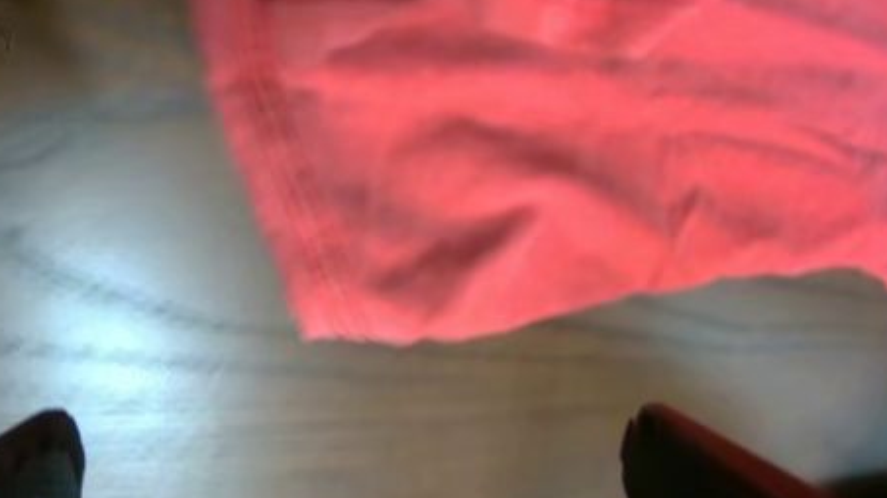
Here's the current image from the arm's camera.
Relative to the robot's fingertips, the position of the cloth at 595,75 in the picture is higher.
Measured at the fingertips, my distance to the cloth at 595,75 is 6 inches.
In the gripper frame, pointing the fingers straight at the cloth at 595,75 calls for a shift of 3 inches to the right and 1 inch up.
